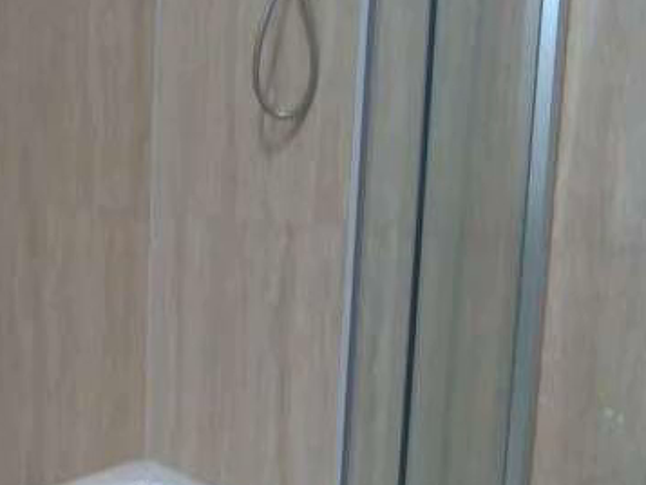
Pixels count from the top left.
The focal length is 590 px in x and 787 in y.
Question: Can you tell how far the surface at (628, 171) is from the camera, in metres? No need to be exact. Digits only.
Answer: 0.70

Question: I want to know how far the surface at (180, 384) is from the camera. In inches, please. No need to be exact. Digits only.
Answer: 41

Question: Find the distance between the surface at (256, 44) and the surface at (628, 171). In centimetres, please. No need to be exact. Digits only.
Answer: 56

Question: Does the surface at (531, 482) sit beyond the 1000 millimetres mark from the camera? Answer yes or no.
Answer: No.

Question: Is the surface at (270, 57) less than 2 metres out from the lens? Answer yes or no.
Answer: Yes.

